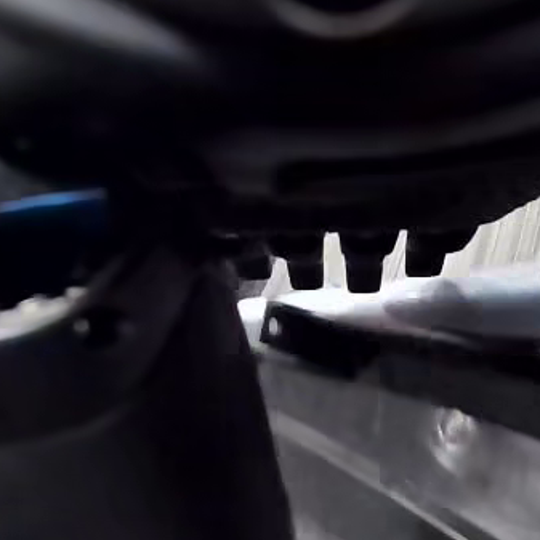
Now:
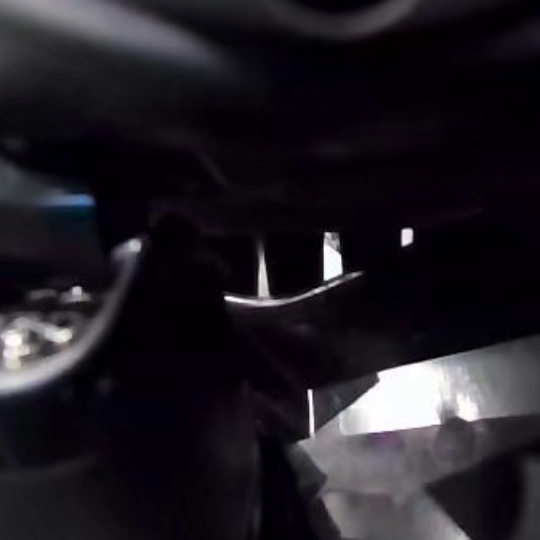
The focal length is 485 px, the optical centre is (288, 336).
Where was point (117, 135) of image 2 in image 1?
on the gripper
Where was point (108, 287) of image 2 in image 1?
moved
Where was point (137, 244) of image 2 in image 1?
moved
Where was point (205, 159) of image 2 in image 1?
on the gripper
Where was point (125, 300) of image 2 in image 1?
moved
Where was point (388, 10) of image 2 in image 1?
on the gripper
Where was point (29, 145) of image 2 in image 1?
on the gripper
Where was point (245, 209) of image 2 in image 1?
on the gripper
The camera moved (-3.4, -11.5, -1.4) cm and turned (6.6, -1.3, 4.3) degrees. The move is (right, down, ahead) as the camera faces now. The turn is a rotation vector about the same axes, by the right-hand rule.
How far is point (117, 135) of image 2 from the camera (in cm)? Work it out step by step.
Same point in image 1: it moves with the camera, so can't triangulate
Estimated depth ≈ 6.0 cm
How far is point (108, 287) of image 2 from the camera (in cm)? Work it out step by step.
Same point in image 1: it moved, so can't triangulate
Estimated depth ≈ 6.3 cm
